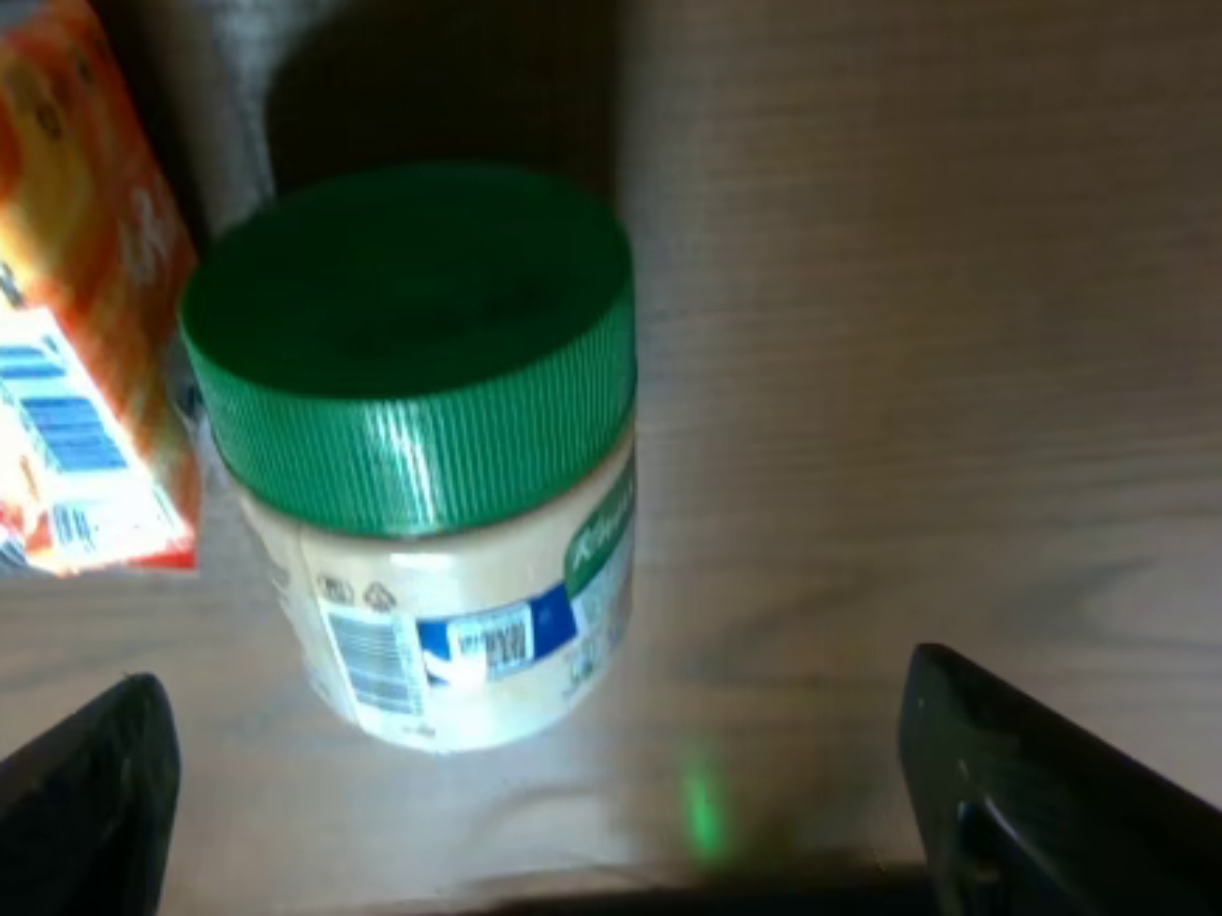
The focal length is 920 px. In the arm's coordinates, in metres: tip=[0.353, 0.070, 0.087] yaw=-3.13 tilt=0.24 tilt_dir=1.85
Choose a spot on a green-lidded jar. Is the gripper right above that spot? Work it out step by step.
Green-lidded jar: at (408, 307)
Where the gripper would land: (500, 507)
Error right in the picture ≈ -0.011 m
Error up in the picture ≈ 0.020 m
Picture right, in the arm's axes = (cos(yaw), sin(yaw)) = (cos(-3.13), sin(-3.13)) = (-1.000, -0.012)
Picture up, in the arm's axes = (-sin(yaw), cos(yaw)) = (0.012, -1.000)
Move = error right * picture right + error up * picture up = -0.011 * (-1.000, -0.012) + 0.020 * (0.012, -1.000) = (0.011, -0.020) m
New position = tip + move = (0.353, 0.070) + (0.011, -0.020) = (0.364, 0.050) m
Distance to move = sqrt(0.011^2 + (-0.020)^2) = 0.023 m
Lined up (within 0.02 m)? 0.023 >= 0.02, so no
